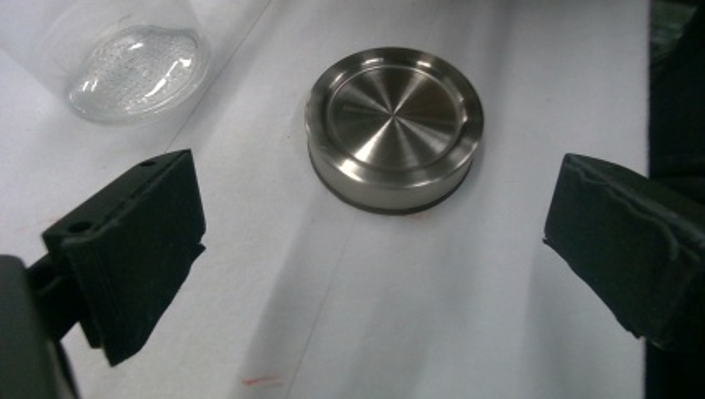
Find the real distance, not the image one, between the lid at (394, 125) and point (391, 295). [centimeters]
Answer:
Approx. 6.7 centimeters.
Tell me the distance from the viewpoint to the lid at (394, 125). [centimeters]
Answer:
Approx. 14.6 centimeters.
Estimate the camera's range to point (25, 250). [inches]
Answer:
Approx. 5.7 inches.
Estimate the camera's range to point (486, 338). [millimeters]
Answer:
Approx. 127 millimeters.
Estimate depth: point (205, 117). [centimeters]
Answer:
Approx. 17.2 centimeters.
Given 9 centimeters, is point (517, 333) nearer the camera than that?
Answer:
No.
